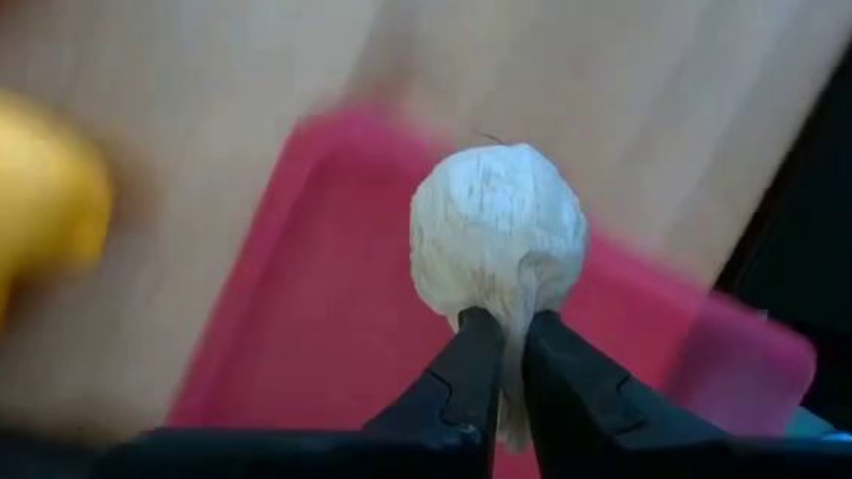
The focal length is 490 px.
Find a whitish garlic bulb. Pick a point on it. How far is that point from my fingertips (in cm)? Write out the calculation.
Where the fingertips would meet: pixel (495, 333), depth: about 11.0 cm
Whitish garlic bulb: pixel (499, 231), depth: about 10.4 cm
Forward = object depth - fingertip depth = 10.4 - 11.0 = -0.6 cm
Right of the fingertips: about 0.0 cm
Down from the fingertips: about -2.3 cm
Total distance = sqrt(forward^2 + right^2 + down^2) = sqrt((-0.6)^2 + 0.0^2 + (-2.3)^2) = 2.4 cm
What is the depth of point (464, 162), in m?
0.115
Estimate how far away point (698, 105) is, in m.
0.261
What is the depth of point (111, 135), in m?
0.196
